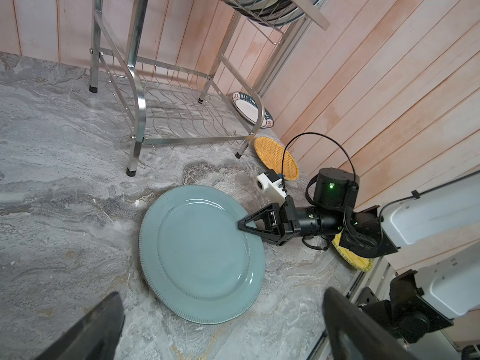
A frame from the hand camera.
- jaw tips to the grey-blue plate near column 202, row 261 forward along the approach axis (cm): 18.3
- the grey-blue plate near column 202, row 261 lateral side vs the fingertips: left
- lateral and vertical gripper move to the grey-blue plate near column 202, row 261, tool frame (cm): left 3.3, then down 17.2
